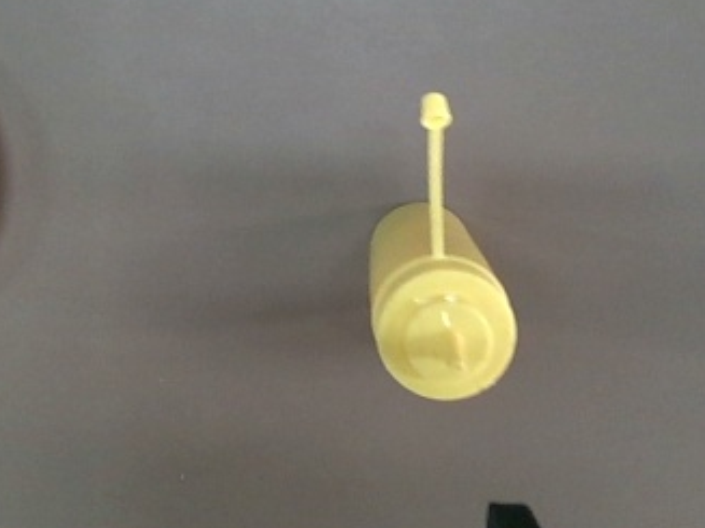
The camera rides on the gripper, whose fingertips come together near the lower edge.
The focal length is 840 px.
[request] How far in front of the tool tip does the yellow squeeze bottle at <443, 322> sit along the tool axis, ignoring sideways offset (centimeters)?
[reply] Approximately 20.0 cm
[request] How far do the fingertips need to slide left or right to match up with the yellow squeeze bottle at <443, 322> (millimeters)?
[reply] Right 74 mm
